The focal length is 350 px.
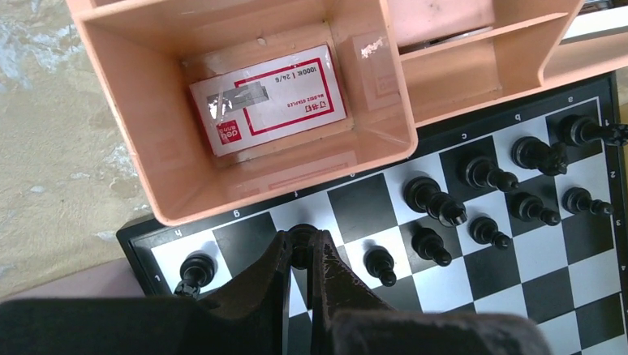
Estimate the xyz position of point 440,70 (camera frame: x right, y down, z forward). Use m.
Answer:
(0.066, -0.056, 0.179)

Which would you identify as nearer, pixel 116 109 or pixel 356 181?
pixel 116 109

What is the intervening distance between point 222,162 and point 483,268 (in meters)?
0.16

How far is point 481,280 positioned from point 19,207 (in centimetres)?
25.9

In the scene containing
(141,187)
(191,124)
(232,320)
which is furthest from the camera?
(141,187)

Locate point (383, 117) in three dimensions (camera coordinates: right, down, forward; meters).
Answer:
(0.026, -0.022, 0.130)

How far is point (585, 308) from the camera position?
0.21 m

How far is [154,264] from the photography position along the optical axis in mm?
183

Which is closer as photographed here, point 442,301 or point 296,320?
point 296,320

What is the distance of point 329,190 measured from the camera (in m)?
0.18

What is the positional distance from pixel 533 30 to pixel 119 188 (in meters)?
0.22

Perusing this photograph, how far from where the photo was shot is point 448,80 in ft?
0.59

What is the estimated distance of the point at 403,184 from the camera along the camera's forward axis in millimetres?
185

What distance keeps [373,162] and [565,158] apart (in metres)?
0.12

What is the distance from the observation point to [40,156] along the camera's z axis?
18.3cm

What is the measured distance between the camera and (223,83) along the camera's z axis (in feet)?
0.55

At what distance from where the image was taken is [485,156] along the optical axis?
0.18 meters

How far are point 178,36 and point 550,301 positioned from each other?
0.25m

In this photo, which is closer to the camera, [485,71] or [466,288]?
[485,71]

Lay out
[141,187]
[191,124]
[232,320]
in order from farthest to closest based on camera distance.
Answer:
[141,187]
[191,124]
[232,320]

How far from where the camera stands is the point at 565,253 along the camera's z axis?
0.20 meters

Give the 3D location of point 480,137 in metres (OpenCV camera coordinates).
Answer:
(0.089, -0.022, 0.183)

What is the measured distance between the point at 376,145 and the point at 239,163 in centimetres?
8.1
